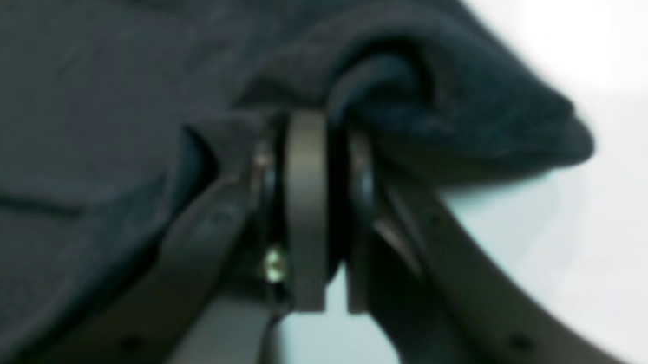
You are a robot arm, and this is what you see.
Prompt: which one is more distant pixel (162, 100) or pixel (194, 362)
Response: Out of pixel (162, 100) and pixel (194, 362), the one further from the camera is pixel (162, 100).

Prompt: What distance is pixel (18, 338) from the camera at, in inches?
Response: The z-distance from the camera to pixel (18, 338) is 7.4 inches.

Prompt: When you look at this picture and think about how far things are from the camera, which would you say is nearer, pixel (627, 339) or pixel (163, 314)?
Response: Depth-wise, of pixel (627, 339) and pixel (163, 314), the nearer is pixel (163, 314).

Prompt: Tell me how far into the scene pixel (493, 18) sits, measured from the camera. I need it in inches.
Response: The scene depth at pixel (493, 18) is 7.3 inches.

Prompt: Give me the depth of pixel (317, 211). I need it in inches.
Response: Pixel (317, 211) has a depth from the camera of 3.7 inches.

